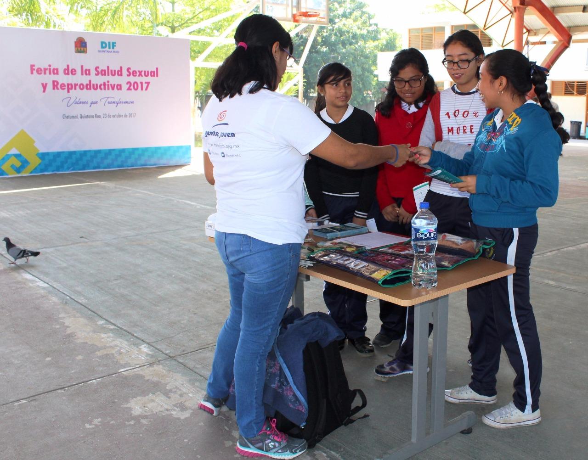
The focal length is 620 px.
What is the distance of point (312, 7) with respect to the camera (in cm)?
1777

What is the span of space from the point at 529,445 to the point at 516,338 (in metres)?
0.43

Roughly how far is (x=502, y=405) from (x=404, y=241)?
898mm

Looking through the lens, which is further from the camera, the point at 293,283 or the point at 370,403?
the point at 370,403

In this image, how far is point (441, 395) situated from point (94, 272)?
3408 millimetres

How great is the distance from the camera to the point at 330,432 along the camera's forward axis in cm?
255

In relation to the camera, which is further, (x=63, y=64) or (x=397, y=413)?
(x=63, y=64)

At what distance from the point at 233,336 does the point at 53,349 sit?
1472 millimetres

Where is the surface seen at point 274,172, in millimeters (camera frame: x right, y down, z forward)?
(-70, -203, 2170)

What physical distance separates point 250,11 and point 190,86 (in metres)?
8.27

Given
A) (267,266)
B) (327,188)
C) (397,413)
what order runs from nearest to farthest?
(267,266) < (397,413) < (327,188)

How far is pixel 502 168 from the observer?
8.04ft

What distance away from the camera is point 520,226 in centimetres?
250

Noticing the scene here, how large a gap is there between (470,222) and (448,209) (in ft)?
0.47

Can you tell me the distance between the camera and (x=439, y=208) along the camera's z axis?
9.91 ft

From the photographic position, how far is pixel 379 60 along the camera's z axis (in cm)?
3197

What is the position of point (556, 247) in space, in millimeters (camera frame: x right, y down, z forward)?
(2559, 168, 6000)

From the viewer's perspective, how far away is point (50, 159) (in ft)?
36.6

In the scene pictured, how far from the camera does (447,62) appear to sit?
2980 millimetres

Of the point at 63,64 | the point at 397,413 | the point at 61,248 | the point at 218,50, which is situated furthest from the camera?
the point at 218,50

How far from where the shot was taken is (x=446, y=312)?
96.8 inches

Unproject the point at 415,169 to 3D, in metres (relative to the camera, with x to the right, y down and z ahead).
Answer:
(0.65, -0.33, 3.29)

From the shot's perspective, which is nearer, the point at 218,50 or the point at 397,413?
the point at 397,413
